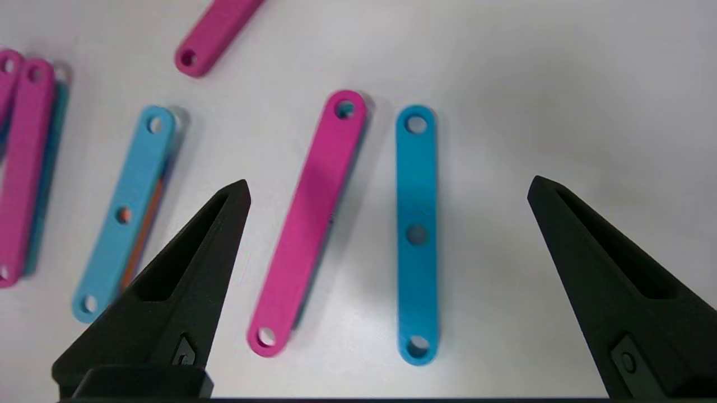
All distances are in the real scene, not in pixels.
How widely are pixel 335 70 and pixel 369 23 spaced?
0.028 meters

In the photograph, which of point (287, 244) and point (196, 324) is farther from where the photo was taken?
point (287, 244)

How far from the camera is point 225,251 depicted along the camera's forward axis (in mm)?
106

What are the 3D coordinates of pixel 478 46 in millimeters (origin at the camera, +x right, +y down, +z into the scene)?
(54, -73, 166)

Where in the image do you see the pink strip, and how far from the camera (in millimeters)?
(307, 223), 168 millimeters

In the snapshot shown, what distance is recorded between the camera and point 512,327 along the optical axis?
0.522 ft

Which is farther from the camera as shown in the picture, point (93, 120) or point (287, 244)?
point (93, 120)

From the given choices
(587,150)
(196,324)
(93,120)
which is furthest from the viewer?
(93,120)

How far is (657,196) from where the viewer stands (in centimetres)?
15.0

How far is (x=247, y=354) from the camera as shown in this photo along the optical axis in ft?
0.600

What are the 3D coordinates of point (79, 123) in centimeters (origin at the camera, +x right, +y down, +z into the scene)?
(-16.1, -4.7, 20.7)

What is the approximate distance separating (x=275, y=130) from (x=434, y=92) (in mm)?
80

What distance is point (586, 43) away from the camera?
0.517 feet

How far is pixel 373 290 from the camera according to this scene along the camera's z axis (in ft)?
0.562

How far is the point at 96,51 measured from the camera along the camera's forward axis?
0.206 m

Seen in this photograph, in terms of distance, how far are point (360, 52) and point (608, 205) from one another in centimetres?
13.1

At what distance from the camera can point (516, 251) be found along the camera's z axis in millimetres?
160

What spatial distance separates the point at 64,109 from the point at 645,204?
301 mm
